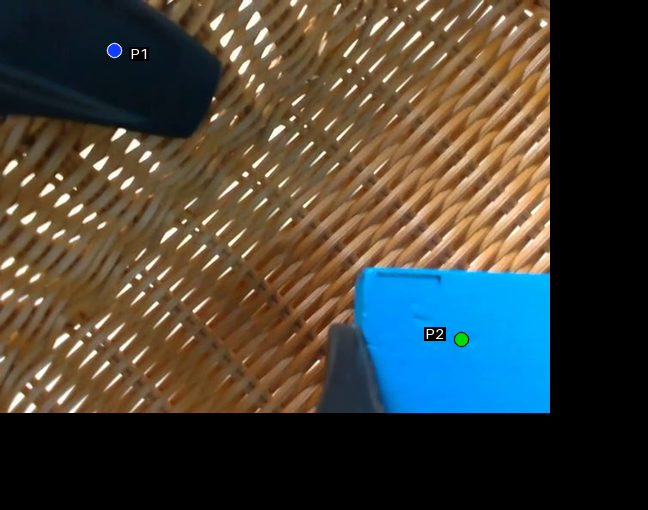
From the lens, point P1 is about 11.9cm away.
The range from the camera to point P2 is 10.6cm.
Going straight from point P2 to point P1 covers 9.7cm.
